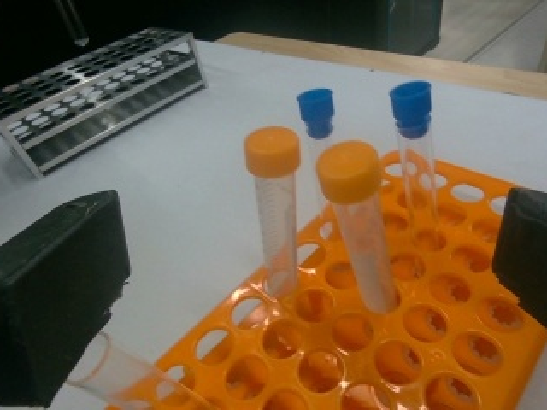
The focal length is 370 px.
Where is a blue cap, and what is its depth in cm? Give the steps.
Pixel: (315, 98)
Opposite edges: (313, 89), (320, 136)
Span in the image = √((320 - 313)² + (136 - 89)²) = 48 px
Real span ≈ 2.2 cm
Distance = focal length · real span / span in the image = 370 · 2.2 / 48 = 17.0 cm
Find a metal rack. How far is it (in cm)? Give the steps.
Pixel: (65, 108)
Opposite edges: (5, 139), (199, 58)
Span in the image = √((199 - 5)² + (139 - 58)²) = 210 px
Real span ≈ 24.2 cm
Distance = focal length · real span / span in the image = 370 · 24.2 / 210 = 42.6 cm
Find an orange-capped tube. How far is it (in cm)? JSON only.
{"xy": [347, 164], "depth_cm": 11.8}
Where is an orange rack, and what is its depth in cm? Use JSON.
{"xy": [298, 352], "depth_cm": 16.1}
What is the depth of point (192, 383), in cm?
16.2
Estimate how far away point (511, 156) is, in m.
0.30
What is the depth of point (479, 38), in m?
2.13
